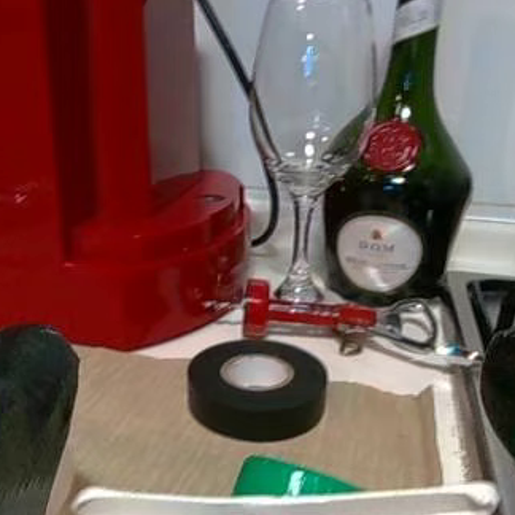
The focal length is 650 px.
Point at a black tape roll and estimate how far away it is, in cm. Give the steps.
Location: (253, 390)
Opposite edges: (188, 391), (325, 391)
Size in pixels = 325 - 188 = 137 px
Actual size ≈ 6.7 cm
Depth = focal length * actual size / size in pixels = 650 * 6.7 / 137 = 31.8 cm
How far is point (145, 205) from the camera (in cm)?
40.2
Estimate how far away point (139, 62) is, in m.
0.37
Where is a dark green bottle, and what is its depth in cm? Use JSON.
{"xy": [394, 209], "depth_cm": 40.9}
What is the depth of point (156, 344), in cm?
39.8
